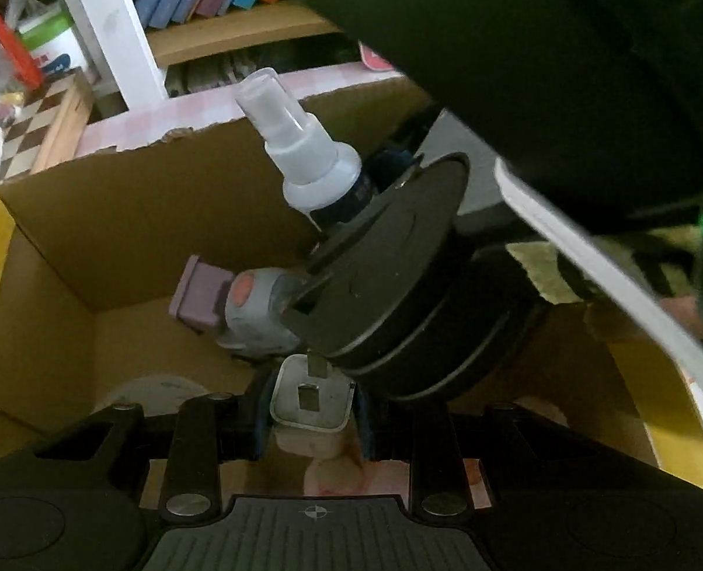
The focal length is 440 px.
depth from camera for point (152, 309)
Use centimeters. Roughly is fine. Estimated at 25cm.
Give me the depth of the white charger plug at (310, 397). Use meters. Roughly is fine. Approximately 0.12m.
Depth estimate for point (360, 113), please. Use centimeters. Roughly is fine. 18cm or so.
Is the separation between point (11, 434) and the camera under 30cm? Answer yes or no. Yes
